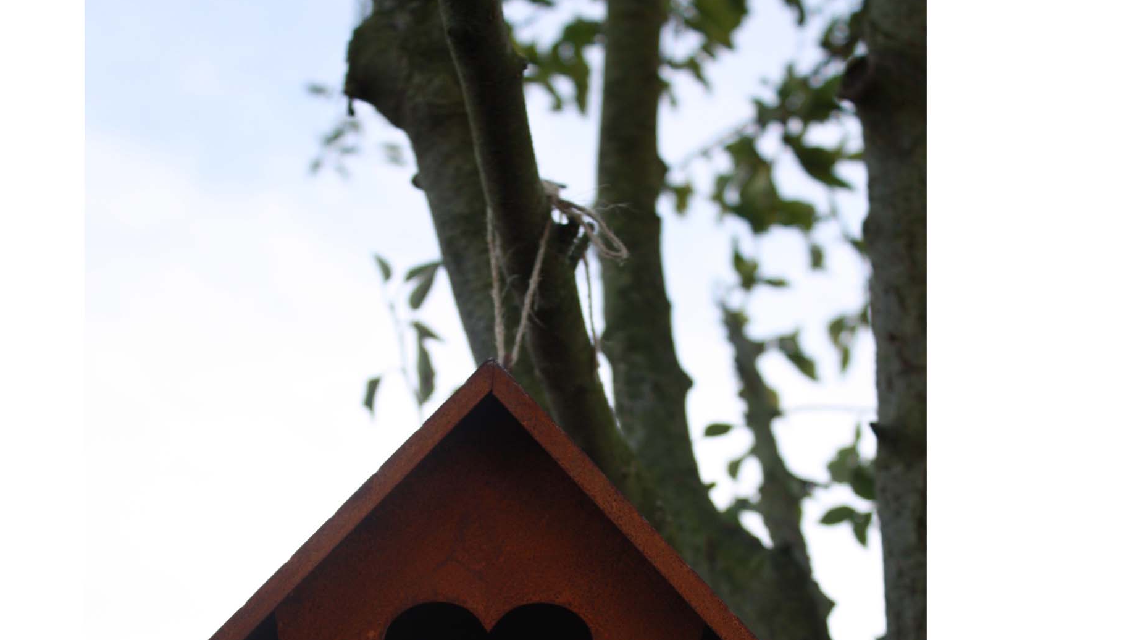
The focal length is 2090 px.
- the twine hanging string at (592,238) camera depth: 0.71 m
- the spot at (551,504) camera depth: 0.64 m
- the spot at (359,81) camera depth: 0.82 m
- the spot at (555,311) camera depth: 0.70 m
